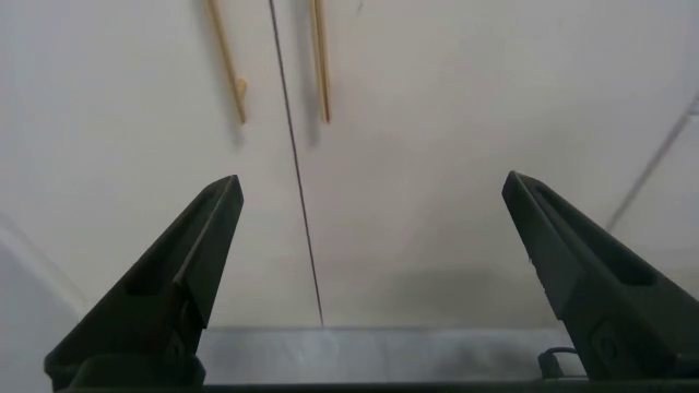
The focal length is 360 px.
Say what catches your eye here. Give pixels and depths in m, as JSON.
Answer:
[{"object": "cabinet doors", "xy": [295, 164], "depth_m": 0.387}]

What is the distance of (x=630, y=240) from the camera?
1.618 feet

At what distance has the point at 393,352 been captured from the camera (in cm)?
76.4

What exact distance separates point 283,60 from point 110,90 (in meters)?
0.163

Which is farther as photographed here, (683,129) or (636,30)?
(683,129)

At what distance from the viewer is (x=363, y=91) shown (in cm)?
33.0

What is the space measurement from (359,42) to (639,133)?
31.2cm

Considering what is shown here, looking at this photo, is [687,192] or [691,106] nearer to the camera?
[691,106]

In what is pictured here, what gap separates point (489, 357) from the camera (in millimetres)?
748

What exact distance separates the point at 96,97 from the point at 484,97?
36.4cm

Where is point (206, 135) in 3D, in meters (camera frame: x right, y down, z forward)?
(-0.144, -0.066, 0.359)

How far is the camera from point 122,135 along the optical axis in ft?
1.164

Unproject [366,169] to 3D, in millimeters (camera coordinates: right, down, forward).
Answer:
(20, -34, 396)

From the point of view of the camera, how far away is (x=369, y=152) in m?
0.379

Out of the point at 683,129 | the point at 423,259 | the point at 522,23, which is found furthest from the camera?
the point at 423,259

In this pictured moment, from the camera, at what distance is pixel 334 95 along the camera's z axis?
33.2 cm

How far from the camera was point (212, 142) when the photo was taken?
1.197ft

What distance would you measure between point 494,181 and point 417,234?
0.120 m
